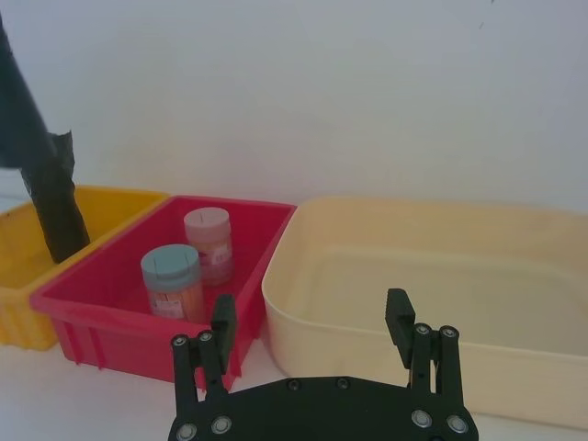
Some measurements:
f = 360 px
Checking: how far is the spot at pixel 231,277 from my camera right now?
about 41.8 centimeters
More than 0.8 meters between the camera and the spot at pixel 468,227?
nope
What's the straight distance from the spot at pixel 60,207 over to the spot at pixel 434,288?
about 43.1 centimeters
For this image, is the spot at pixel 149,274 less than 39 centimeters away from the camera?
yep
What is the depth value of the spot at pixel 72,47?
about 49.6 centimeters
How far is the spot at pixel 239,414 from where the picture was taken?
about 10.4 centimeters
